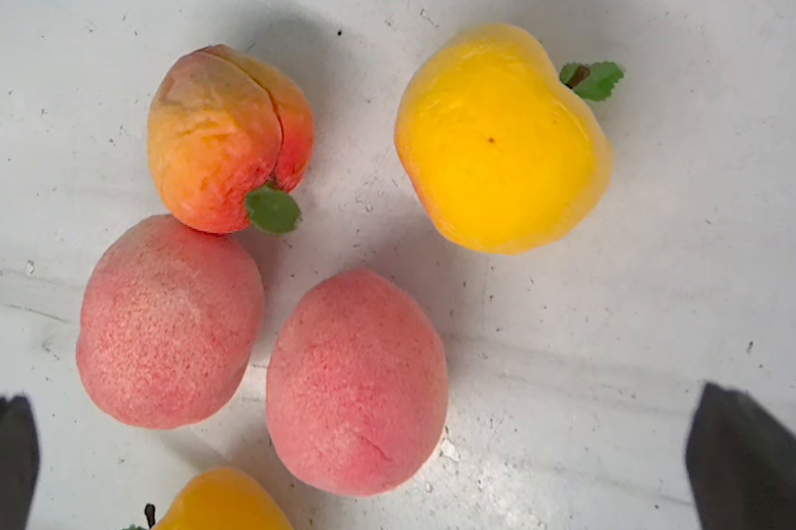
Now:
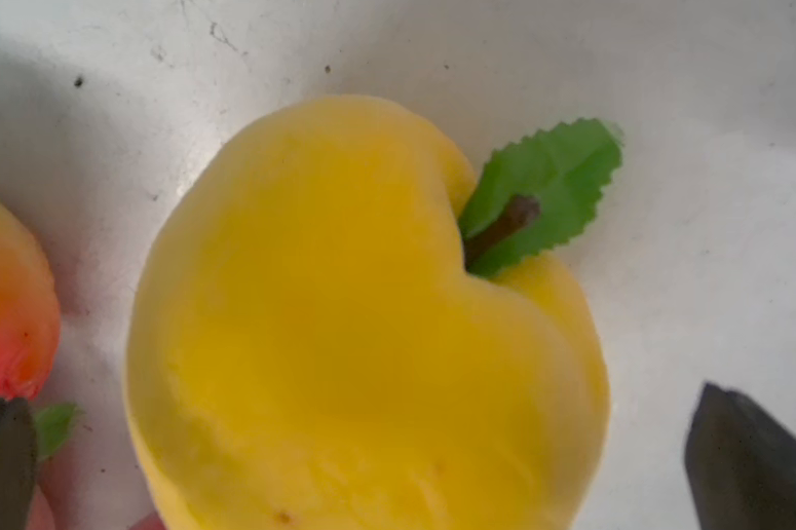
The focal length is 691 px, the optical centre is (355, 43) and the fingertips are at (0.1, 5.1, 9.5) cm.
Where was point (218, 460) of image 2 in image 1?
[464, 119]
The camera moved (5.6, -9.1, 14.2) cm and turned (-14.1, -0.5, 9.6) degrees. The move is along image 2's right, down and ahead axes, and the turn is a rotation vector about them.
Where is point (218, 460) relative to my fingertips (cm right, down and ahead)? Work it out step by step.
In image 1: (464, 119)
Lens distortion: small
With the camera's turn undone = (464, 119) rotated by (14.1, 0.5, -9.6) degrees = (468, -71)
Parallax in y = -71 − 460 = -531 px
Pixels from centre = -71 − 43 = -114 px
Depth = (focal length × move down − pixels from centre × move ahead) ÷ parallax = (691 × (-9.1) − (-114) × 14.2) ÷ (-531) = (-6288.1 − (-1618.8)) ÷ (-531) = -4669.3 ÷ (-531) = 8.8 cm
Right of the camera ≈ -1.7 cm
Down from the camera ≈ 4.9 cm
Offset = (right, down, depth) − fingertips = (-1.7, 4.9, 8.8) − (0.1, 5.1, 9.5) = (-1.8, -0.2, -0.7) cm
Between the fingers? yes
